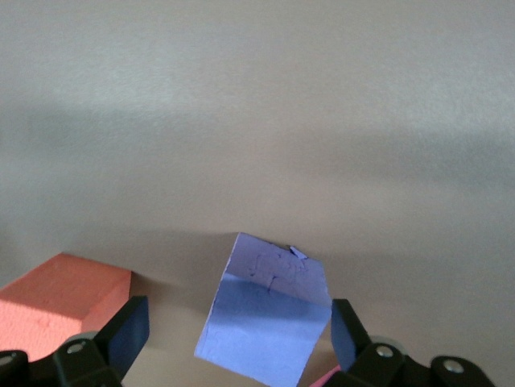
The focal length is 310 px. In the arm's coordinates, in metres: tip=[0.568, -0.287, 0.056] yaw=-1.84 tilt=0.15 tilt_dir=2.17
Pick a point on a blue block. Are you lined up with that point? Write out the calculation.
Blue block: pixel (265, 318)
Spot straight below the gripper: (240, 313)
Error right in the picture ≈ 0.013 m
Error up in the picture ≈ -0.003 m
Picture right, in the arm's axes = (cos(yaw), sin(yaw)) = (cos(-1.84), sin(-1.84)) = (-0.266, -0.964)
Picture up, in the arm's axes = (-sin(yaw), cos(yaw)) = (0.964, -0.266)
Move = error right · picture right + error up · picture up = 0.013 · (-0.266, -0.964) + (-0.003) · (0.964, -0.266) = (-0.006, -0.012) m
Goal = tip + move = (0.568, -0.287) + (-0.006, -0.012) = (0.562, -0.299) m
Length of the move = √((-0.006)² + (-0.012)²) = 0.013 m
Lined up (within 0.02 m)? 0.013 < 0.02, so yes
